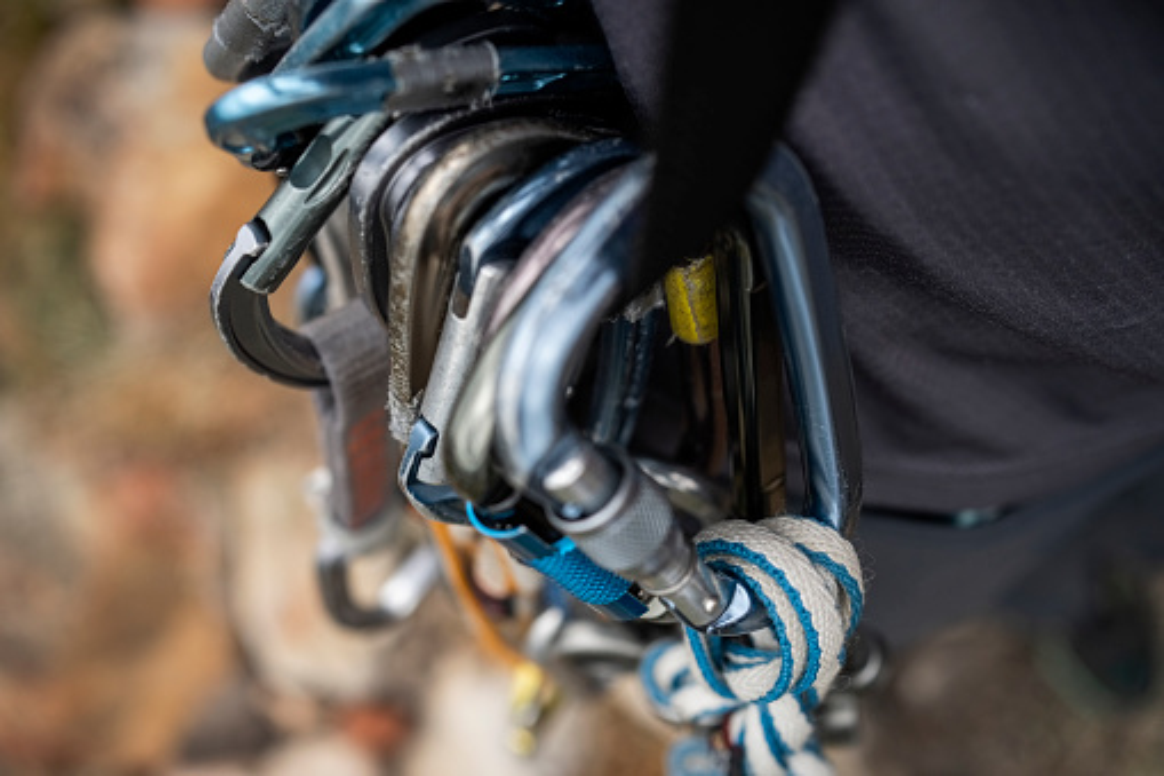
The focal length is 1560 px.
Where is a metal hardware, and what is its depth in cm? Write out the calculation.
Pixel: (394, 90)
Endpoints: (206, 117), (604, 53)
Apparent size = sqrt((604 - 206)^2 + (117 - 53)^2) = 403 px
Physical size: about 8.8 cm
Depth = focal length * physical size / apparent size = 1560 * 8.8 / 403 = 34.1 cm
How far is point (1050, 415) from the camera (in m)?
0.473
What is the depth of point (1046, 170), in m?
0.340
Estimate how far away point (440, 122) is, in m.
0.364
